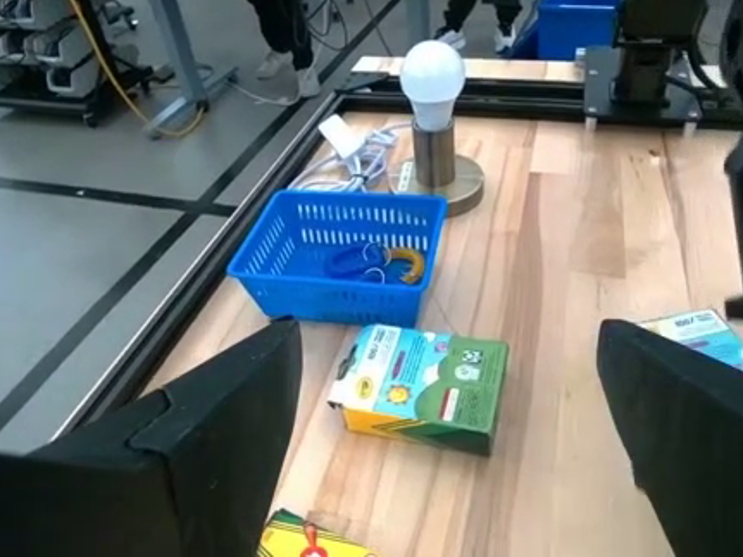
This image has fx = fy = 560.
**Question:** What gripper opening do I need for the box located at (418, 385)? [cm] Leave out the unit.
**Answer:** 7.3

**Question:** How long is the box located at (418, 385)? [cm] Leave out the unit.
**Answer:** 10.5

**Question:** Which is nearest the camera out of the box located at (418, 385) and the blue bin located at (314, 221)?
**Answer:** box

